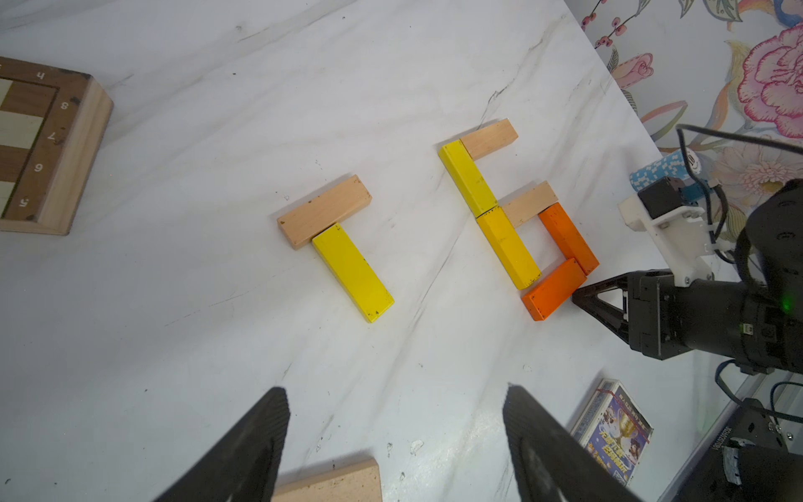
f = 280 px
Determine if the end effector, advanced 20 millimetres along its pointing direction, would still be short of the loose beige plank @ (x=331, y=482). yes
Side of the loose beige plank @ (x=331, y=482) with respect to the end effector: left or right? left
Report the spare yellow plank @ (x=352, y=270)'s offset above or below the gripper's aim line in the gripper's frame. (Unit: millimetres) down: 49 millimetres
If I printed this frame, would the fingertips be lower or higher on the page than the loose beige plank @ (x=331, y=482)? higher
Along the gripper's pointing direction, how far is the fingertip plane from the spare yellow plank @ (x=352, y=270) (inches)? 6.3 inches
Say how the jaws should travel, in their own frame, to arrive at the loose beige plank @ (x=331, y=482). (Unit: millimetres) left: 49 millimetres, down: 154 millimetres, forward: 50 millimetres
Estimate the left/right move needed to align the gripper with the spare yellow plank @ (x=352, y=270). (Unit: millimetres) left: 42 millimetres
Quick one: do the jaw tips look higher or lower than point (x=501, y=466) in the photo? higher
